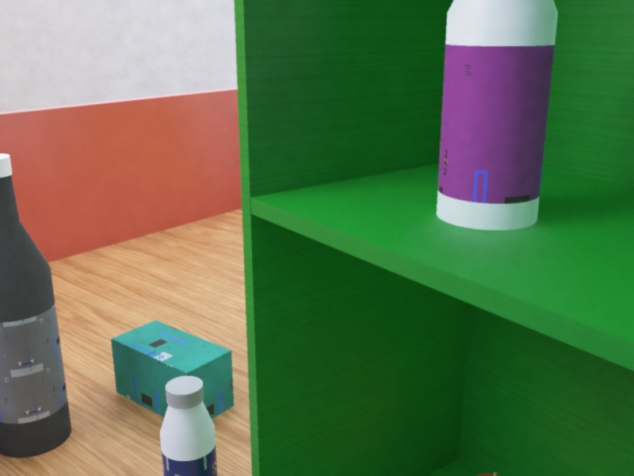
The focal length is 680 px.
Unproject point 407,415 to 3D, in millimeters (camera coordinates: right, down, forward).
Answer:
(80, 157, 604)

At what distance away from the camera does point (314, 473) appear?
54.9cm

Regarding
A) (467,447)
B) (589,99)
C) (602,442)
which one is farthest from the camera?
(467,447)

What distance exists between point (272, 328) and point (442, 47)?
0.247m

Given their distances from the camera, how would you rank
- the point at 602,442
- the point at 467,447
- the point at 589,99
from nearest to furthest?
the point at 589,99 < the point at 602,442 < the point at 467,447

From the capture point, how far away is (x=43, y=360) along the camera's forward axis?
2.216 ft

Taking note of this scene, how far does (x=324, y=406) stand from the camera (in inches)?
21.15

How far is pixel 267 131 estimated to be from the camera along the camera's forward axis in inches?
17.42

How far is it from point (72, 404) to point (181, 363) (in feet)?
0.518

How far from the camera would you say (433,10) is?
50.4 centimetres

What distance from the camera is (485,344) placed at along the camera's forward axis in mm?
613

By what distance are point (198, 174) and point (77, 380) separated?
27.85 inches

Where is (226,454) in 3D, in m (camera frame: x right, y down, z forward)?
(-0.093, 0.221, 0.695)

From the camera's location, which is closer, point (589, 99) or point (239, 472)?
point (589, 99)

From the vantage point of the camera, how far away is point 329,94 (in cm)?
46.5

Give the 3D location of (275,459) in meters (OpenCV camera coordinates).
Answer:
(-0.032, 0.169, 0.519)

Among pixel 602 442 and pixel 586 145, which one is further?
pixel 602 442

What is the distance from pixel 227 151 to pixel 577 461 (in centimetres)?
111.5

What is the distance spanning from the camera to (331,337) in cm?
52.3

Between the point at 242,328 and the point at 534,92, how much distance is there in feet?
2.261

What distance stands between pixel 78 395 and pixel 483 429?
0.470 m

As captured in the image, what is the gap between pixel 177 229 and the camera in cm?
143.5
